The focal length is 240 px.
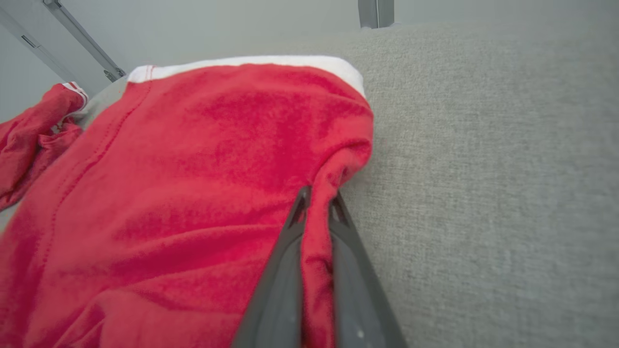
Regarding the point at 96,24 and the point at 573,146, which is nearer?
the point at 573,146

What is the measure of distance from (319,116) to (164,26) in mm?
839

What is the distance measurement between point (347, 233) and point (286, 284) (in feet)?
0.081

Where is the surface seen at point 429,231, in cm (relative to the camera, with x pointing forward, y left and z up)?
(10.1, -5.1, -2.5)

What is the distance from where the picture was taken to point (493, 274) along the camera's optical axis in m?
0.086

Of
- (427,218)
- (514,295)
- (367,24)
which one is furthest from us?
(367,24)

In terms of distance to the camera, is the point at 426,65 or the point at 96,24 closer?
the point at 426,65

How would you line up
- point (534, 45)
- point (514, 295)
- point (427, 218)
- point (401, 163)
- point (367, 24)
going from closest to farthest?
point (514, 295), point (427, 218), point (401, 163), point (534, 45), point (367, 24)

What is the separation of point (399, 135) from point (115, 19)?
3.293ft

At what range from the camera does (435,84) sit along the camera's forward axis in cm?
15.5

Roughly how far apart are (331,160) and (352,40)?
18.5 centimetres

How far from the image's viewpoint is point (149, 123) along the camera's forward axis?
0.125 metres

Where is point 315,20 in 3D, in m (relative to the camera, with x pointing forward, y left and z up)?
(0.545, -0.014, 0.354)

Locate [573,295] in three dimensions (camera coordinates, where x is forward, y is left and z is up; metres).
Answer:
(0.075, -0.090, -0.042)

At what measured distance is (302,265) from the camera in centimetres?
6.9

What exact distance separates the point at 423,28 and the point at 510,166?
16.1cm

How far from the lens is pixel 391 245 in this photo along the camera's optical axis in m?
0.101

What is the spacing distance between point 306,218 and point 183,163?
0.233 ft

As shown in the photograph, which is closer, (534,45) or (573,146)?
(573,146)

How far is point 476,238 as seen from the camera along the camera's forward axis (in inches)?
3.71

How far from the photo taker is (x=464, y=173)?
11.2 cm

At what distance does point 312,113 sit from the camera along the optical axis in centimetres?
10.7

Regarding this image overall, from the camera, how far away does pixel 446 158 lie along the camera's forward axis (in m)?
0.119
